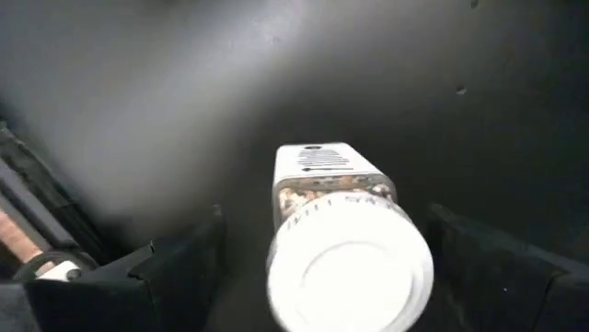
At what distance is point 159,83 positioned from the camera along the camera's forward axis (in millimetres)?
164

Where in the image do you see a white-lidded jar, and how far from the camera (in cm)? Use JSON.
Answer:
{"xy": [350, 263], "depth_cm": 7.8}

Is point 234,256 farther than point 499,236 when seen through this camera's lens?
Yes

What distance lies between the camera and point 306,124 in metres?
0.175

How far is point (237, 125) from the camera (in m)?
0.172

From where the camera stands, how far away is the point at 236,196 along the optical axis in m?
0.184

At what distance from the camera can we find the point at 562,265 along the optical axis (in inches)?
2.46

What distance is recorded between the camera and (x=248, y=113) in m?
0.171

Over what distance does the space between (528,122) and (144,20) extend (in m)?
0.232

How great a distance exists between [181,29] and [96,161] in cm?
9.1

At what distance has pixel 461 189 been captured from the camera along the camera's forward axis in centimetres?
19.2

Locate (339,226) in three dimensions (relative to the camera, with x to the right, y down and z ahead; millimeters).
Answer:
(11, 15, 76)

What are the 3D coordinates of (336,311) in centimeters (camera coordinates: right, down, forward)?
(1.1, 3.8, 8.0)

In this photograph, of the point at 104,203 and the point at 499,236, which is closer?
the point at 499,236

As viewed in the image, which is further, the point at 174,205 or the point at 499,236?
the point at 174,205

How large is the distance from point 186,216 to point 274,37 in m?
0.118

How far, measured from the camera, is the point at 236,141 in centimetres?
17.5

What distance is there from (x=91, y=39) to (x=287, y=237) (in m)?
0.158
